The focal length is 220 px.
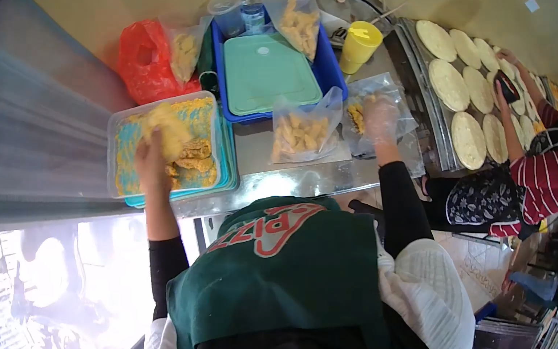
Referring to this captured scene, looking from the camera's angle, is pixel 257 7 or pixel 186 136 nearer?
pixel 186 136

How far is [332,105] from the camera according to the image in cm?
45.3

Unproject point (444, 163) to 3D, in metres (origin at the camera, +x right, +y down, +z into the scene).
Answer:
(0.538, -0.041, 0.578)

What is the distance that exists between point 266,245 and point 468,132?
0.777m

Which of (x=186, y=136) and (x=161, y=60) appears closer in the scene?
(x=186, y=136)

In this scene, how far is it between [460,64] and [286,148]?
806 mm

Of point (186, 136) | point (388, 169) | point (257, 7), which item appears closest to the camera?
point (186, 136)

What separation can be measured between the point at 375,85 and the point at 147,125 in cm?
60.2

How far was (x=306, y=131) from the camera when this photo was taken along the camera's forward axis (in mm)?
532

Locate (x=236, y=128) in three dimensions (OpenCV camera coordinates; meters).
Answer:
(-0.121, -0.130, 0.612)

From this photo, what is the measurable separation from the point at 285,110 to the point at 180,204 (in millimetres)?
383

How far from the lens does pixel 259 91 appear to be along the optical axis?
52.1 cm

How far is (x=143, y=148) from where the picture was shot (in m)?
0.318

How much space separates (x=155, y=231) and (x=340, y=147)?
0.499 meters

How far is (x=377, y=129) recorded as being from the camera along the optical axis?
0.426m

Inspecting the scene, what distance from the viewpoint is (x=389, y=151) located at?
16.45 inches

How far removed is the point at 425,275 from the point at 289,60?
1.887 ft

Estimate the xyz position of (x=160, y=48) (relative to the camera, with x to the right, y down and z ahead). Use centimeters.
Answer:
(-32.0, -34.0, 46.6)

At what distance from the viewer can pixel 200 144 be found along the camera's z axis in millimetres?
450

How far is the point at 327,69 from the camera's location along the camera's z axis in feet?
1.753

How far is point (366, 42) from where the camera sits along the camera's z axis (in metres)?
0.474

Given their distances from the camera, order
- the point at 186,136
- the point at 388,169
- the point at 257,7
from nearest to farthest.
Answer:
1. the point at 186,136
2. the point at 388,169
3. the point at 257,7
